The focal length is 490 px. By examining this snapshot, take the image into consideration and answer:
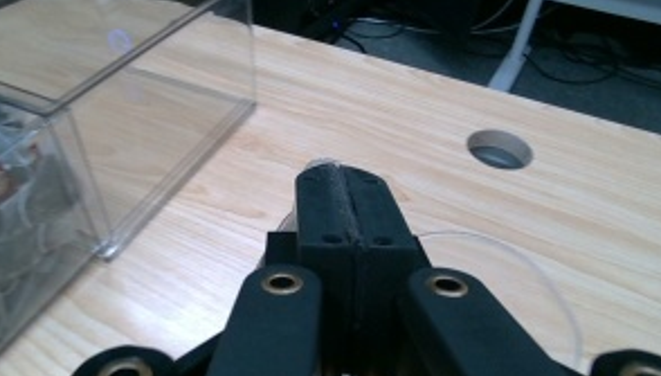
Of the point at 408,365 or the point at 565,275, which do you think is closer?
the point at 408,365

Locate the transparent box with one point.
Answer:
(158, 91)

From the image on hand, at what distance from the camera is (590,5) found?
1568 mm

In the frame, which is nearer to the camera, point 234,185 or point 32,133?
point 32,133

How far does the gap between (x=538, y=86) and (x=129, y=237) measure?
66.59 inches

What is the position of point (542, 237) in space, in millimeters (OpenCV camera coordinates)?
(137, 32, 327)

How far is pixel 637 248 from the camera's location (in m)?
0.325

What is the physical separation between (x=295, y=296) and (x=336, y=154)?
12.12 inches

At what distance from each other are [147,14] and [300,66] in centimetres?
14.5

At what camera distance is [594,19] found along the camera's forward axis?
1948mm

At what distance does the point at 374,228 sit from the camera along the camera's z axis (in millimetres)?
89

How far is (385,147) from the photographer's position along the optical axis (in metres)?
0.386

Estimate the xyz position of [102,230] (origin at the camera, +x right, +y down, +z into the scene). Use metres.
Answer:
(-0.132, 0.025, 0.274)

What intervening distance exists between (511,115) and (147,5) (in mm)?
316

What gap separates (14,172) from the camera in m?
0.217

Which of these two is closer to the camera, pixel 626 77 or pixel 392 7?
pixel 626 77

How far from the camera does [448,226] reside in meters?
0.329

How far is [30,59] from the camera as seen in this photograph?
360 mm
